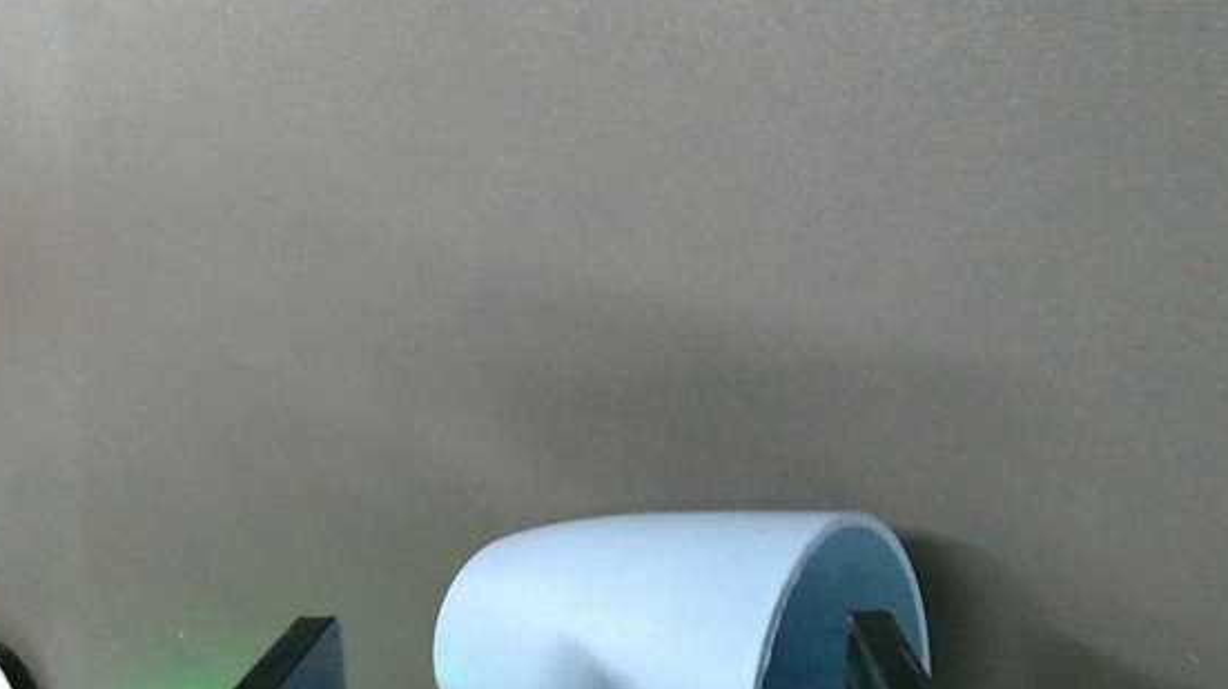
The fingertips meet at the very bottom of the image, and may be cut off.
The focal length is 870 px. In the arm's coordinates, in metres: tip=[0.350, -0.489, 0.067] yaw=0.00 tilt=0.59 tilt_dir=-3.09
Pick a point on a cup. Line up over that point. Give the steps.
Cup: pixel (622, 681)
Spot straight below the gripper: (600, 669)
Error right in the image ≈ 0.005 m
Error up in the image ≈ -0.001 m
Image right, in the arm's axes = (cos(yaw), sin(yaw)) = (cos(0.00), sin(0.00)) = (1.000, 0.000)
Image up, in the arm's axes = (-sin(yaw), cos(yaw)) = (0.000, 1.000)
Move = error right · image right + error up · image up = 0.005 · (1.000, 0.000) + (-0.001) · (0.000, 1.000) = (0.005, -0.001) m
Goal = tip + move = (0.350, -0.489) + (0.005, -0.001) = (0.355, -0.490) m
Length of the move = √(0.005² + (-0.001)²) = 0.005 m
Lined up before moving (within 0.02 m)? 0.005 < 0.02, so yes
